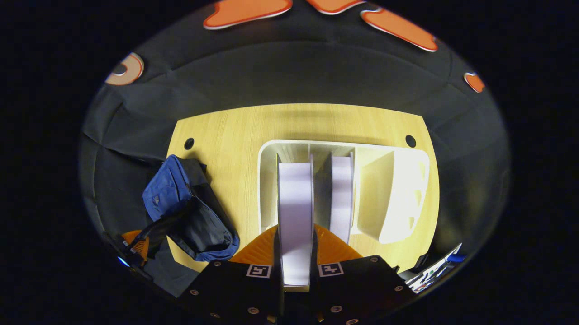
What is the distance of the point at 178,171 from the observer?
342mm

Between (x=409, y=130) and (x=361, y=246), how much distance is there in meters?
0.51

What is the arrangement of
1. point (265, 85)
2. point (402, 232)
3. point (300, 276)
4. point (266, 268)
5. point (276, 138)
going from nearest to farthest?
point (266, 268)
point (300, 276)
point (402, 232)
point (265, 85)
point (276, 138)

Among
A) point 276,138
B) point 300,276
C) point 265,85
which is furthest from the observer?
point 276,138

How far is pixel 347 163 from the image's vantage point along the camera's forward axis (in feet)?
0.59

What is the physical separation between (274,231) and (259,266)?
6.3 centimetres

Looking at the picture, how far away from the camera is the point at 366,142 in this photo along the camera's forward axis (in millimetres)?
419

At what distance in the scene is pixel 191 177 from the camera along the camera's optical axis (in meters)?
0.36

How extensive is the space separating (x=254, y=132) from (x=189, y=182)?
0.897 ft

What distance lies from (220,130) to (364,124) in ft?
1.66

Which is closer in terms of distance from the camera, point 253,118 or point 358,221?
point 358,221

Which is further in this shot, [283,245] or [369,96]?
[369,96]

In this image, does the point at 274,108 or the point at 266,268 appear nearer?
the point at 266,268

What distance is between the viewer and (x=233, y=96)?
38.2 cm

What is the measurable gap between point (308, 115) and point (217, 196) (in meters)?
0.43

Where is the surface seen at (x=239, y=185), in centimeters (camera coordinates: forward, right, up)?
(43.1, -15.8, -6.9)

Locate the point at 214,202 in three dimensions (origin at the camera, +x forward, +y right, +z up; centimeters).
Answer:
(39.4, -23.6, -12.9)

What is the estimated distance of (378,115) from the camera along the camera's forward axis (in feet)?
1.42

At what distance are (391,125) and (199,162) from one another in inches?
28.36

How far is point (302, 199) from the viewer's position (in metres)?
0.13

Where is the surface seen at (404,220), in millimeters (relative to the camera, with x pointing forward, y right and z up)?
(233, 257, -139)

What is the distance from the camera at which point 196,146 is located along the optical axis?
47.7cm

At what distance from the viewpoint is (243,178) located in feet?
1.42
